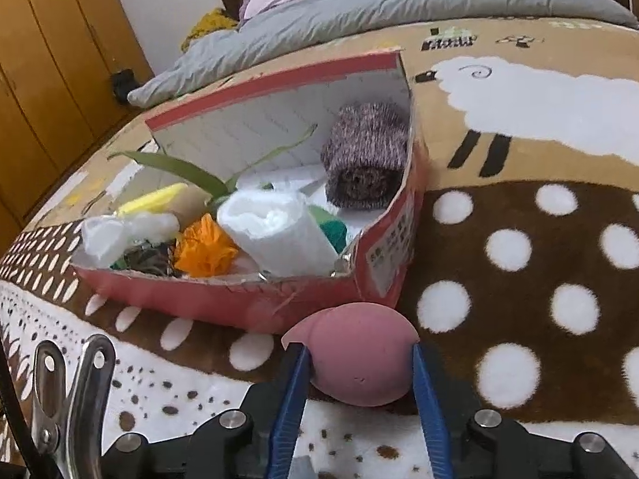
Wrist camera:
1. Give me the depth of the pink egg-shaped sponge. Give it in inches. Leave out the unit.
4.6
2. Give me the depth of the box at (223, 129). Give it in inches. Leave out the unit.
11.5
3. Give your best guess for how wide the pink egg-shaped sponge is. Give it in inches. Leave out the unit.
1.6
